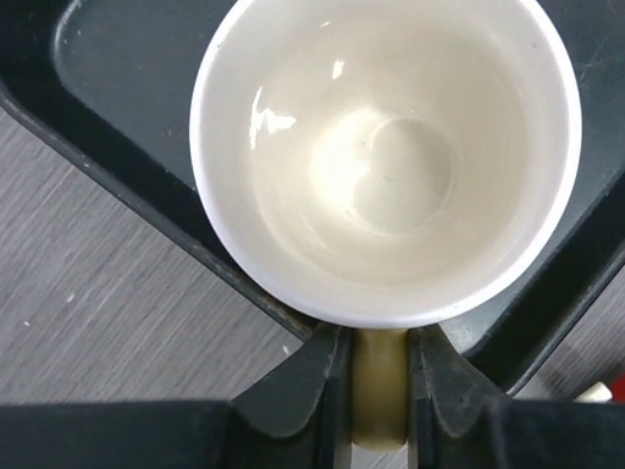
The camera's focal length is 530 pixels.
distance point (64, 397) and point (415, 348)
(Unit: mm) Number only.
183

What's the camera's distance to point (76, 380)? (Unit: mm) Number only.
232

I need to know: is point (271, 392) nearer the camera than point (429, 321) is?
Yes

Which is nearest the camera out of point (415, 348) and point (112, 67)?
point (415, 348)

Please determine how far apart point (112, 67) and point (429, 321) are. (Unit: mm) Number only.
176

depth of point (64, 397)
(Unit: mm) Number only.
233

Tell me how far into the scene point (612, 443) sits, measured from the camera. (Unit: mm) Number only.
29

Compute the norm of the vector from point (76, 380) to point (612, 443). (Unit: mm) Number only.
238

